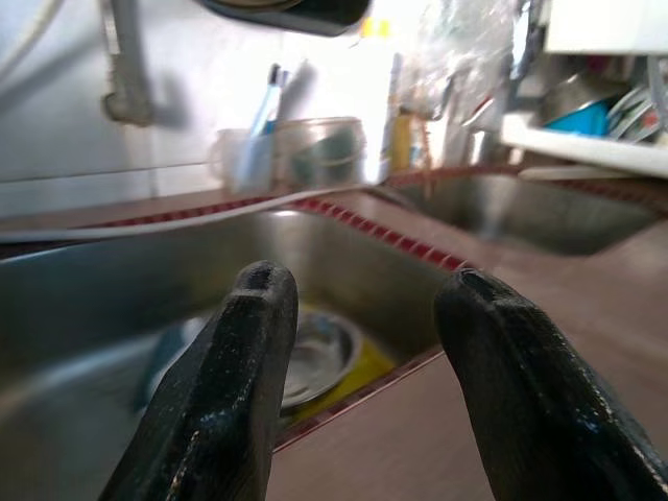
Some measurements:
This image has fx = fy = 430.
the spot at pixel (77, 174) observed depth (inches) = 18.1
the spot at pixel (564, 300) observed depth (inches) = 13.3
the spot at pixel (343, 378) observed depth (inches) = 14.0
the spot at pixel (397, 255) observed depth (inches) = 17.7
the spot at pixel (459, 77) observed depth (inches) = 26.6
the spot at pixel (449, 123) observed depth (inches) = 29.3
